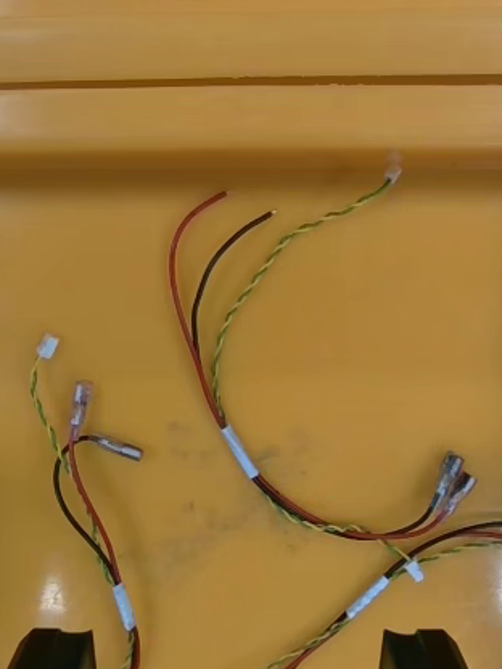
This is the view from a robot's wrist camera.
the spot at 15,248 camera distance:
9.1 in.
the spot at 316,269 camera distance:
9.1 in.
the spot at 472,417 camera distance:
9.7 in.
